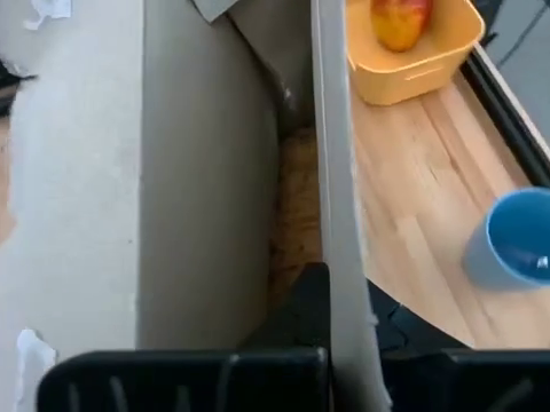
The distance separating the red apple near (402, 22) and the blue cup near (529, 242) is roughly 283 millimetres.
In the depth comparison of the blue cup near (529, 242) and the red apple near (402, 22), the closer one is the blue cup.
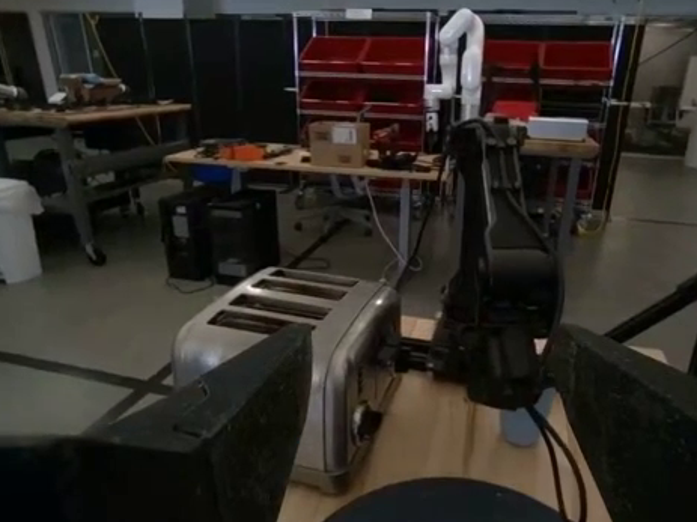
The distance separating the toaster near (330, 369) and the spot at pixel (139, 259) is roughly 3557 millimetres.
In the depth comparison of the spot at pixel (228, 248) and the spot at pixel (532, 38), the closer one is the spot at pixel (228, 248).
